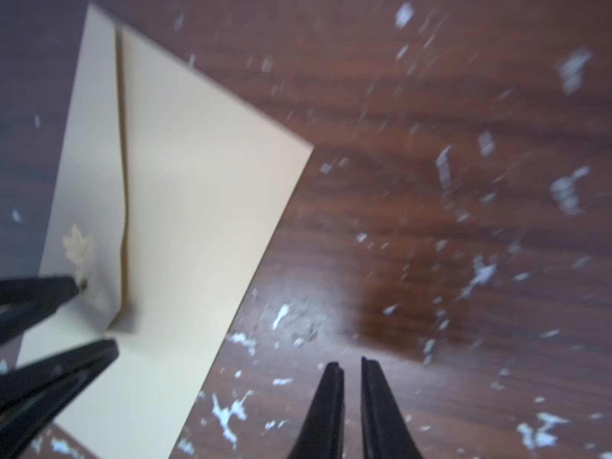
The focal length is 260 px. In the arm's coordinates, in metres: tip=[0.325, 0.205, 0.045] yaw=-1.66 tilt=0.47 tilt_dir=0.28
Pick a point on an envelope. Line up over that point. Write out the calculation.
Envelope: pixel (201, 199)
Going straight down, the gripper lands at: (348, 341)
Error right in the image ≈ -0.076 m
Error up in the image ≈ 0.063 m
Image right, in the arm's axes = (cos(yaw), sin(yaw)) = (cos(-1.66), sin(-1.66)) = (-0.089, -0.996)
Image up, in the arm's axes = (-sin(yaw), cos(yaw)) = (0.996, -0.089)
Move = error right · image right + error up · image up = -0.076 · (-0.089, -0.996) + 0.063 · (0.996, -0.089) = (0.070, 0.070) m
New position = tip + move = (0.325, 0.205) + (0.070, 0.070) = (0.395, 0.275) m
Length of the move = √(0.070² + 0.070²) = 0.099 m
Lined up before moving (within 0.02 m)? 0.099 ≥ 0.02, so no
